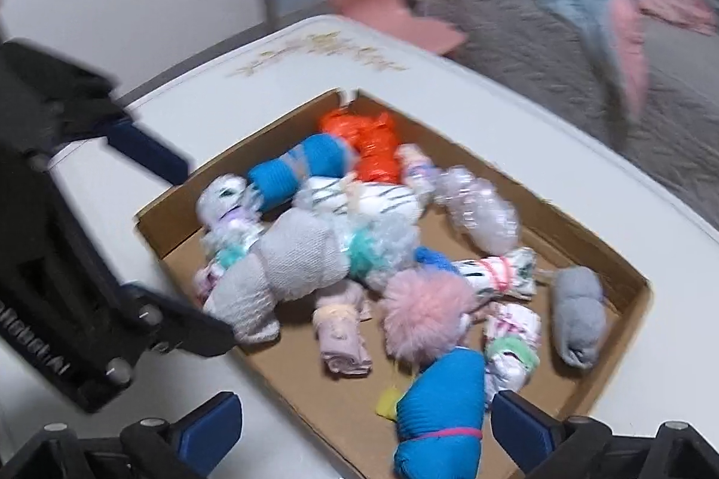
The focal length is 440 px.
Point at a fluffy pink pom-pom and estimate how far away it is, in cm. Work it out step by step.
Position in the image: (424, 304)
Opposite edges: (406, 360), (441, 271)
Apparent size = √((441 − 406)² + (360 − 271)²) = 96 px
True size ≈ 5.9 cm
Distance = focal length × true size ÷ apparent size = 440 × 5.9 ÷ 96 = 27.0 cm
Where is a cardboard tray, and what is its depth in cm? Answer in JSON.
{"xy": [337, 411], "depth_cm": 27.1}
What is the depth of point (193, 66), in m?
1.305
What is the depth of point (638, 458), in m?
0.076
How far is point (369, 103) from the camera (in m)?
0.370
